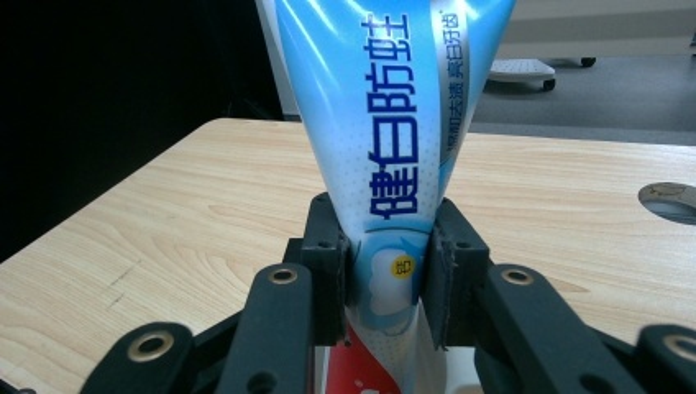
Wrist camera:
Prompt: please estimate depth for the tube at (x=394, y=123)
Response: 74 mm

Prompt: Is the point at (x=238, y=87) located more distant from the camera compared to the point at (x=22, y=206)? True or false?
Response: true

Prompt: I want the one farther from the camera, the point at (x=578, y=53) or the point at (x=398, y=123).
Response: the point at (x=578, y=53)

